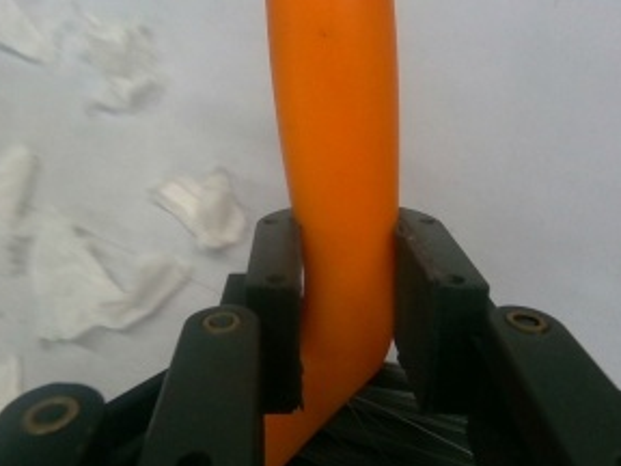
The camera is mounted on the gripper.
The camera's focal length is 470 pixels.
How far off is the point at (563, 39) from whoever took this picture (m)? roughly 0.19 metres
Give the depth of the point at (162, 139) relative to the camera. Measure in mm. roughly 203 millimetres
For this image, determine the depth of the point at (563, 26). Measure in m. roughly 0.19 metres
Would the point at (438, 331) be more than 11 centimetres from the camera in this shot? no
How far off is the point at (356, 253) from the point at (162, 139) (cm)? roughly 14 centimetres
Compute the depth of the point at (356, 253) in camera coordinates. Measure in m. roughly 0.09 metres
